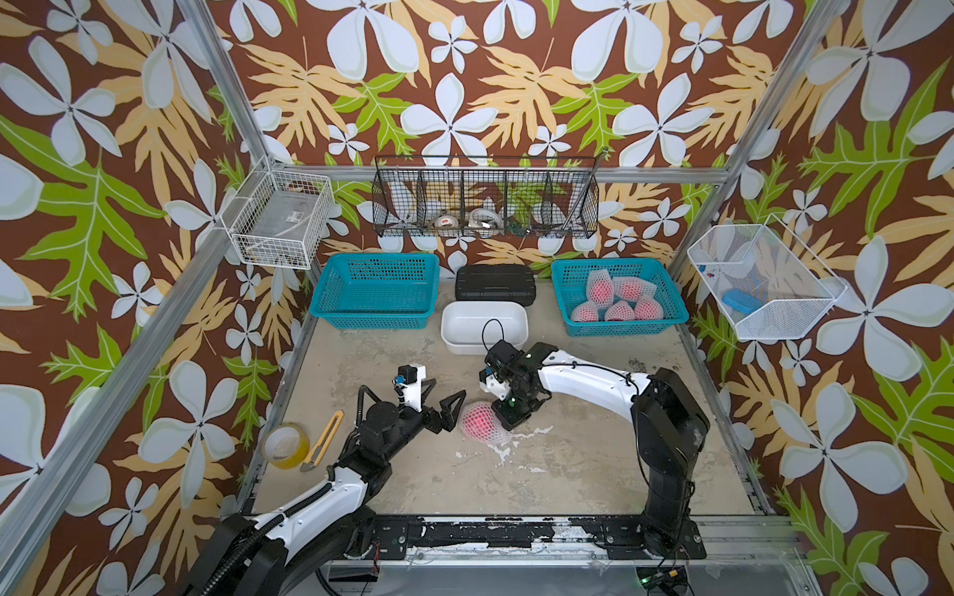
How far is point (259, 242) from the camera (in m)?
0.775
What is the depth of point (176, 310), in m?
0.620
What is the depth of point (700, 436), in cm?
51.2
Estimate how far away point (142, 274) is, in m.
0.593
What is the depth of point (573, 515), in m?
0.784
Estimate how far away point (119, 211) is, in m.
0.554
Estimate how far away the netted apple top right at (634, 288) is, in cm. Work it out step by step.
Edges: (611, 288), (657, 288)
True size ≈ 13.7 cm
Apparent size = 657 - 611 = 46 px
Focal length ≈ 360 px
Depth = focal length · true size / apparent size = 360 · 13.7 / 46 = 107.2 cm
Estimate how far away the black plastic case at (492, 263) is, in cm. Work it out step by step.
Edges: (458, 263), (527, 263)
True size ≈ 23.3 cm
Apparent size = 527 - 458 = 69 px
Depth = focal length · true size / apparent size = 360 · 23.3 / 69 = 121.6 cm
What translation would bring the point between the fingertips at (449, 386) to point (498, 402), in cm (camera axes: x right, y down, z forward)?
10.8, 3.1, -2.0
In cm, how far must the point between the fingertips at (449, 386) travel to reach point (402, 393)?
13.6
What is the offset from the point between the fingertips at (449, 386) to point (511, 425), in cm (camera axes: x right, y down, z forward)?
13.3, 7.3, -4.8
